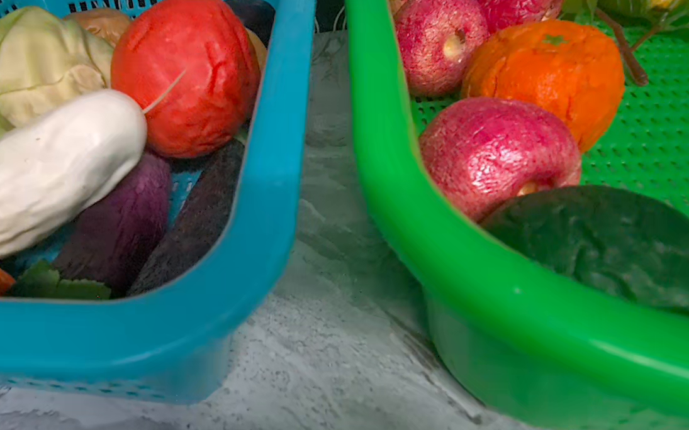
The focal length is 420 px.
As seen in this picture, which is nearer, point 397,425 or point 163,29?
point 397,425

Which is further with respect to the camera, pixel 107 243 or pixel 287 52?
pixel 107 243

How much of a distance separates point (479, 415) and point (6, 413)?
7.45 inches

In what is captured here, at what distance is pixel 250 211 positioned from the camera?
0.274 ft

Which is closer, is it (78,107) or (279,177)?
(279,177)

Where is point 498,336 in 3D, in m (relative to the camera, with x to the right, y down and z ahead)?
(0.026, 0.021, 0.085)

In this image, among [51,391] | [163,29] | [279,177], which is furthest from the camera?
[163,29]

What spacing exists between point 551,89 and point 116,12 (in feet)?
0.96

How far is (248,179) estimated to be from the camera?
90 mm

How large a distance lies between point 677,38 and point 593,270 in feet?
0.89

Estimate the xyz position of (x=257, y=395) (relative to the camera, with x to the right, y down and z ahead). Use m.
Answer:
(-0.035, 0.067, 0.161)

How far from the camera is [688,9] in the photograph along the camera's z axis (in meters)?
0.32

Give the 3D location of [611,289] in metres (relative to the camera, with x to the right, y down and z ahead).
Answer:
(0.065, 0.018, 0.128)

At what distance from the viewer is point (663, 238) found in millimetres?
136

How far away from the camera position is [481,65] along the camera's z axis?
0.754 feet

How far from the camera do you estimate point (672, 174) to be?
0.812 feet

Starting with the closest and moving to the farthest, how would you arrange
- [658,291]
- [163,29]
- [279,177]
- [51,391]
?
1. [279,177]
2. [658,291]
3. [51,391]
4. [163,29]

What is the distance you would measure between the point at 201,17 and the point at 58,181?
93mm

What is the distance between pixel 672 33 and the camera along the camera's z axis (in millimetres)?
335

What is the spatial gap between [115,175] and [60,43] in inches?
2.97

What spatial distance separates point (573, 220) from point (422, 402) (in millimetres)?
77

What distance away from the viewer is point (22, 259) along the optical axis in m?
0.17

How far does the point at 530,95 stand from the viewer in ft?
0.71
